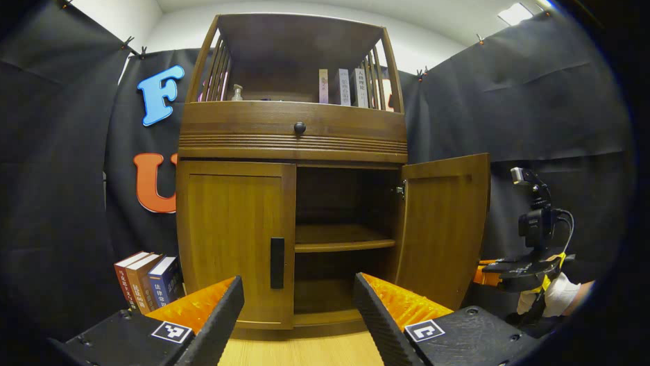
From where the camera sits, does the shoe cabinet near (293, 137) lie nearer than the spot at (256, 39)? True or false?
True
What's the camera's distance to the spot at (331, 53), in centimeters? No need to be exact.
I'd say 68 centimeters.
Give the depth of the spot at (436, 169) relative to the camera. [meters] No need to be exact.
Its depth is about 0.41 meters.
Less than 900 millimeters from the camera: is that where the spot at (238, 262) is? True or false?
True
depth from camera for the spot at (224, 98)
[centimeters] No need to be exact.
Approximately 69 centimeters.
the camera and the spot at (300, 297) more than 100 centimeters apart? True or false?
False
